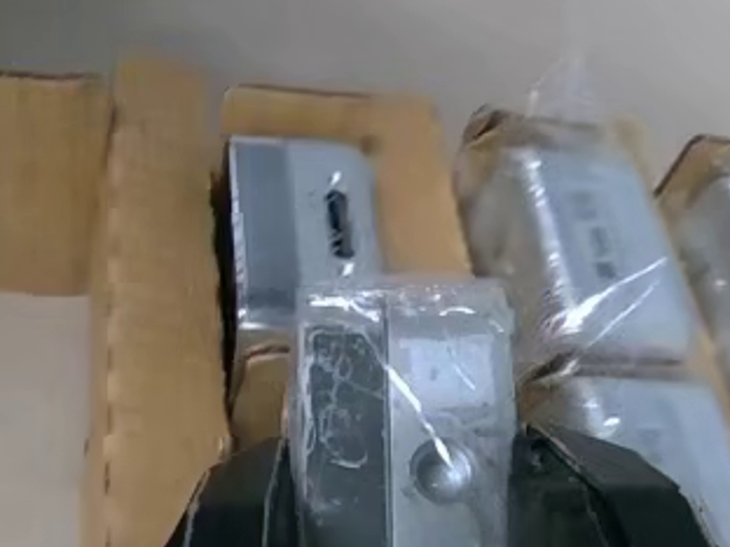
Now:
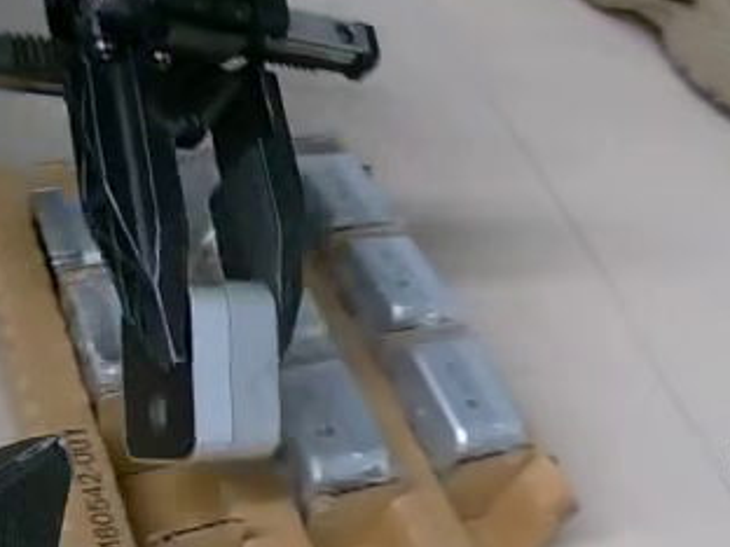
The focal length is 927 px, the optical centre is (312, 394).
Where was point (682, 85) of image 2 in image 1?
out of view
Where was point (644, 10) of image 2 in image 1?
out of view
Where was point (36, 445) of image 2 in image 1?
on the gripper
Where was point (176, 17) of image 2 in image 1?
out of view
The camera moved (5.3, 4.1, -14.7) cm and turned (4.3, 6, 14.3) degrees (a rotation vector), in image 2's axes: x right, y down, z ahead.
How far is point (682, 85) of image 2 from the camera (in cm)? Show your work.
Same point in image 1: out of view, so can't triangulate
Estimated depth ≈ 47.8 cm
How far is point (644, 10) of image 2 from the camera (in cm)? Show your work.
Same point in image 1: out of view, so can't triangulate
Estimated depth ≈ 48.3 cm
